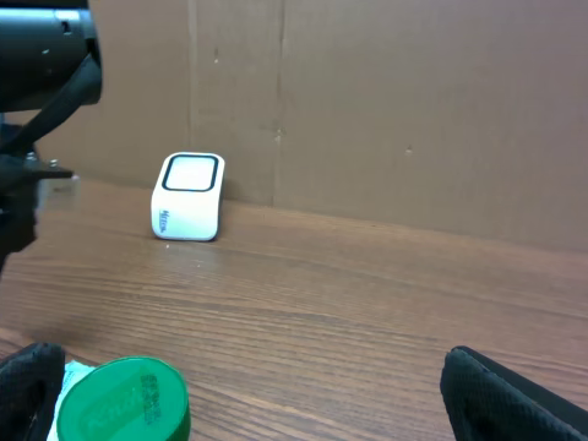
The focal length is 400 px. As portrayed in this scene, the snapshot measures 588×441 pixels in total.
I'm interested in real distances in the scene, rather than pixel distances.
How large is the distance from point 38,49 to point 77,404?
178 mm

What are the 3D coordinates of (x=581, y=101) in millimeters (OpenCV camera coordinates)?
(346, -145, 515)

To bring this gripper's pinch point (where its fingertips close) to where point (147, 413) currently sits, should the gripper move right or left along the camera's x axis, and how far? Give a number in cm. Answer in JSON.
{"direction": "left", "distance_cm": 6.5}

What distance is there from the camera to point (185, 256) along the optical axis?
492 millimetres

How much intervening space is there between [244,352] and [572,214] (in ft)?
1.594

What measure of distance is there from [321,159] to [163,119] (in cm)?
27.0

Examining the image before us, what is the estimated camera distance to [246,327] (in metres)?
0.383

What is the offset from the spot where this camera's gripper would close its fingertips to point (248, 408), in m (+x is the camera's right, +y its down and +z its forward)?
(-0.025, 0.109, 0.206)

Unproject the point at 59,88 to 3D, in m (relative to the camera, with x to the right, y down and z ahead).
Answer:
(-0.120, -0.067, 0.191)

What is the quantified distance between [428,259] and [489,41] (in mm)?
279

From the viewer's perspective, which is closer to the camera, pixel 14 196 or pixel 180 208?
pixel 14 196

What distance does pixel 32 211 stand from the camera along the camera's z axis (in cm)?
22.2

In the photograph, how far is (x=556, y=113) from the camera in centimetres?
52.4

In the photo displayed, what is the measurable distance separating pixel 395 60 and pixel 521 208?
0.881 ft

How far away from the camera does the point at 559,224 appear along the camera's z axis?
0.578 metres

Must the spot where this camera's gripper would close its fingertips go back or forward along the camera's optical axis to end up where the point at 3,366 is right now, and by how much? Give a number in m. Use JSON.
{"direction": "back", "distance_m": 0.023}

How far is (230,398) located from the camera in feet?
1.005

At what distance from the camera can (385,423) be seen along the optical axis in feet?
0.992

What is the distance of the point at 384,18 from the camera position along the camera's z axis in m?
0.520

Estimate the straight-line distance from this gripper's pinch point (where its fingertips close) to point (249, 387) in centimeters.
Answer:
24.7

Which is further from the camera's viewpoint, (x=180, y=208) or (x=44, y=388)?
(x=180, y=208)

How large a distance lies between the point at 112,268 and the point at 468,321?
39.7 cm

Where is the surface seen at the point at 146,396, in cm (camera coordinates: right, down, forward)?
(-7.9, 9.4, 20.4)

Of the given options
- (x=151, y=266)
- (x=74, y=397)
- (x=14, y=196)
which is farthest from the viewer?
(x=151, y=266)

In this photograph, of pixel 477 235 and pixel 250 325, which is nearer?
pixel 250 325

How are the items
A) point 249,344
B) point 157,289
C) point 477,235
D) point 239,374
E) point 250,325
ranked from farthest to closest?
1. point 477,235
2. point 157,289
3. point 250,325
4. point 249,344
5. point 239,374

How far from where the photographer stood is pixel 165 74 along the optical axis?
60.8cm
